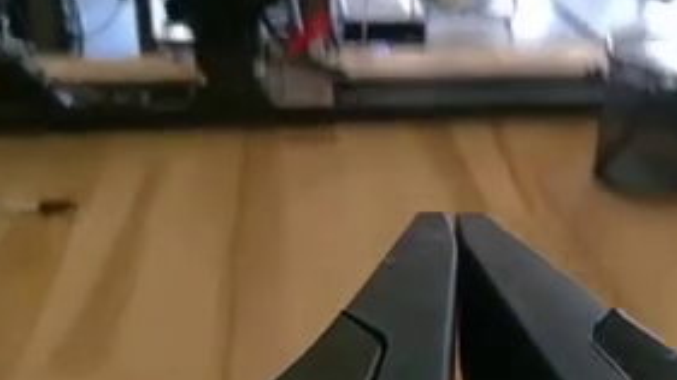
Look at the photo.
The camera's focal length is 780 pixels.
Prompt: What's the 3D distance the spot at pixel (x=222, y=256) to the black cup at (x=661, y=138)? Round it. Tell me briefly.
Response: Estimated: 12 in.

Prompt: Please tell me the depth of the black cup at (x=661, y=138) as seen from the camera. Round it. Tell me briefly.
Response: Close to 21 in.

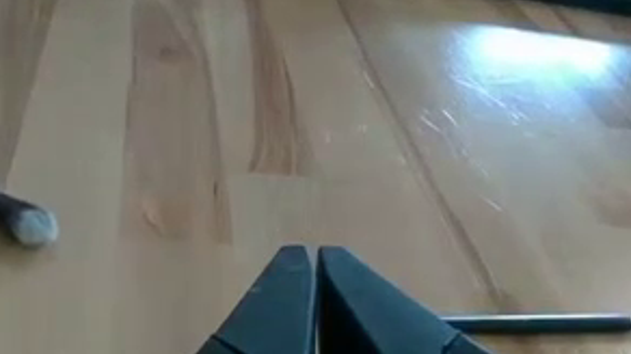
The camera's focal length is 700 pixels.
Prompt: What's the 3D distance the spot at pixel (x=46, y=39) to the spot at pixel (x=42, y=115)? Round it. Tell me briefly.
Response: Estimated: 3 in.

Prompt: Please tell me the depth of the spot at pixel (x=16, y=137) as seen from the camera. Round it. Tell me briefly.
Response: Close to 11 in.

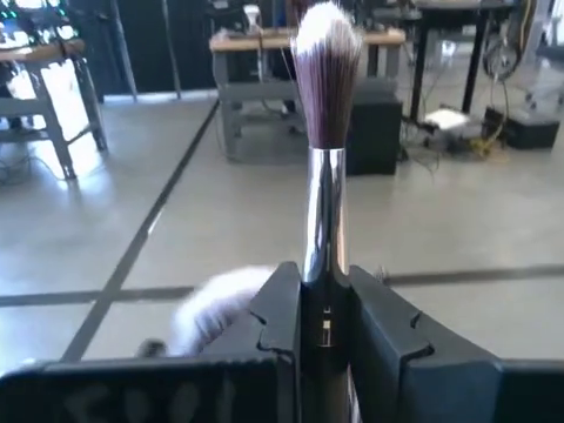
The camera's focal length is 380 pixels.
Prompt: What's the 3D distance the spot at pixel (x=25, y=307) to the fluffy-headed brush at (x=326, y=176)? Round it. Tell me briefly.
Response: Estimated: 72 in.

Prompt: Please tell me the depth of the fluffy-headed brush at (x=326, y=176) as seen from the camera. Round it. Tell me briefly.
Response: Close to 3 in.

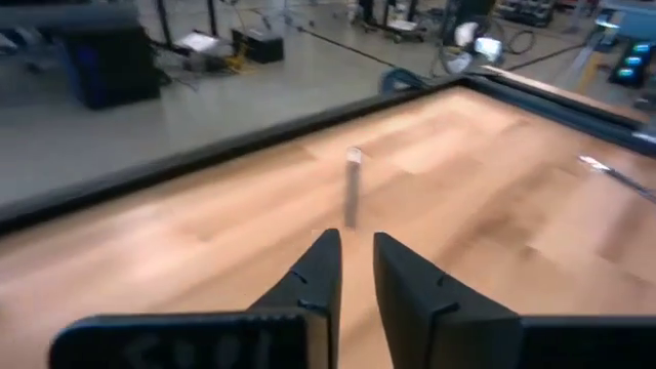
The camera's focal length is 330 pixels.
Prompt: What's the 3D distance the spot at pixel (x=53, y=240) to the spot at pixel (x=529, y=269)? Round it. Tell me briefly.
Response: Estimated: 15 in.

Prompt: Please tell me the depth of the brush at (x=352, y=195) as seen from the camera. Round it. Tell me briefly.
Response: Close to 13 in.

